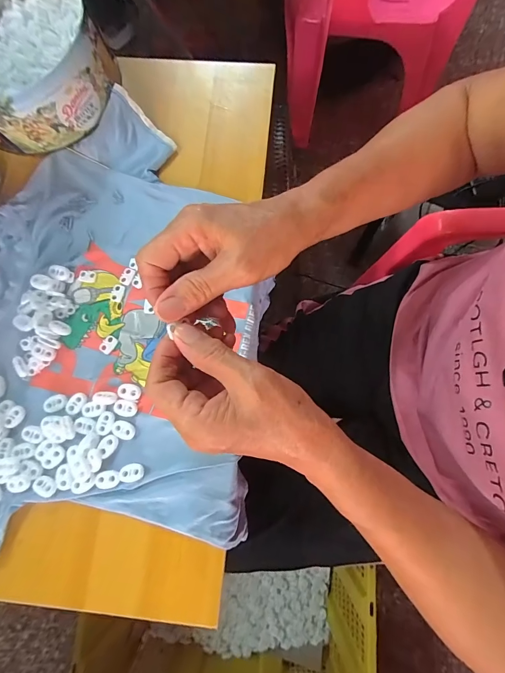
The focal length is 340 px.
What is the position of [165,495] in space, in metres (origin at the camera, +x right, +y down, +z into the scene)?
(-0.079, 0.145, 0.325)

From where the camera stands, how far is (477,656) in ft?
0.761

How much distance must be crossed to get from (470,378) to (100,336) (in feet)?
1.106

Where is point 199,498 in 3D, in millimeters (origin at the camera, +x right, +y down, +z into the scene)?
(-47, 147, 322)

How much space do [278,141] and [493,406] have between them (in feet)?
1.900

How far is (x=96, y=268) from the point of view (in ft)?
1.212

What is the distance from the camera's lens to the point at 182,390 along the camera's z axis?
0.221 meters

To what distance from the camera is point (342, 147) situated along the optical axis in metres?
0.946

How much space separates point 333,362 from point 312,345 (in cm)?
4.2

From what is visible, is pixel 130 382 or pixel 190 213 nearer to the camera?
pixel 190 213

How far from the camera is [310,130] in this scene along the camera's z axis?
3.015ft

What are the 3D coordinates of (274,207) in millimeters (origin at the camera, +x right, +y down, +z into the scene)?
(15, -88, 222)

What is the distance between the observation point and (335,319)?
0.499 metres

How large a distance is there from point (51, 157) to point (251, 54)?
976 millimetres

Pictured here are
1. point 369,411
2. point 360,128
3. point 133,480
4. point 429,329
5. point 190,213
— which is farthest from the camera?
point 360,128

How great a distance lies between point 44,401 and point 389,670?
3.153 feet

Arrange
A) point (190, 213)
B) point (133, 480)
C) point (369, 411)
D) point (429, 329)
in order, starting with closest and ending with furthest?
point (190, 213) < point (133, 480) < point (429, 329) < point (369, 411)

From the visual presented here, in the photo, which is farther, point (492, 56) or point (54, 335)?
point (492, 56)

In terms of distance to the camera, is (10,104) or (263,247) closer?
(263,247)

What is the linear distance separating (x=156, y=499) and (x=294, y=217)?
27.7 centimetres

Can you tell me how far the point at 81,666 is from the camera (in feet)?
2.005

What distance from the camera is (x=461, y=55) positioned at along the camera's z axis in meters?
0.974

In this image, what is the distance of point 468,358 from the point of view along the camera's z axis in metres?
0.244
